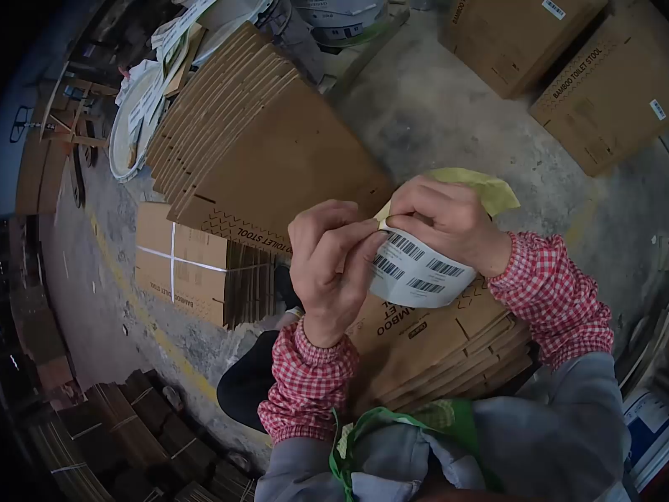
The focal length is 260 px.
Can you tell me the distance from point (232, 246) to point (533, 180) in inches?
35.79

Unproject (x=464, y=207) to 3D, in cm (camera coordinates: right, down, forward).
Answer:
(9.9, -3.4, 17.7)

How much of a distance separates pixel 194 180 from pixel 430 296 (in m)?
0.40

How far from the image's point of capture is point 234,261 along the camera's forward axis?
0.68 m

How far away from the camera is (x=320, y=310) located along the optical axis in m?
0.21

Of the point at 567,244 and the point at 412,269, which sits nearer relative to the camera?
the point at 412,269

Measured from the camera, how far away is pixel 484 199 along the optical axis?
0.36 meters

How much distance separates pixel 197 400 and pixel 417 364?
1.33 m

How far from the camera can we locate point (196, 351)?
3.384ft

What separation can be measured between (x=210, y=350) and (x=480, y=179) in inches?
45.72

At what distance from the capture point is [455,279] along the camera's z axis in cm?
25.5

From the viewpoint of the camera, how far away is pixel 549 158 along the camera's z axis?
0.57 metres

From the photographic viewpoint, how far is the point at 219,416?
3.433 feet

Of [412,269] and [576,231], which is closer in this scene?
[412,269]

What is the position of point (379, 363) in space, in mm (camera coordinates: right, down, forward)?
(68, 177, 373)

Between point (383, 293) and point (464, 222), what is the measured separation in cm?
11.6

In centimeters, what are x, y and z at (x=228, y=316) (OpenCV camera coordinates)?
(-31.2, 18.7, 68.5)

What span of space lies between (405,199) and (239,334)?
930mm

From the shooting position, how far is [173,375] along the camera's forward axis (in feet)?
3.68

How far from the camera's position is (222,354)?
0.97 meters
